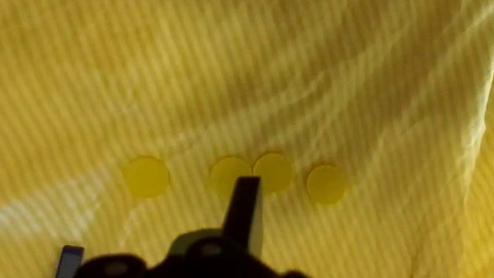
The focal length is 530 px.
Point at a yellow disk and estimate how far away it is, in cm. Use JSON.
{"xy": [146, 173], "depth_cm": 40.3}
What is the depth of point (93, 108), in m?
0.389
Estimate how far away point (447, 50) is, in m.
0.401
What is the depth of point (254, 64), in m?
0.401
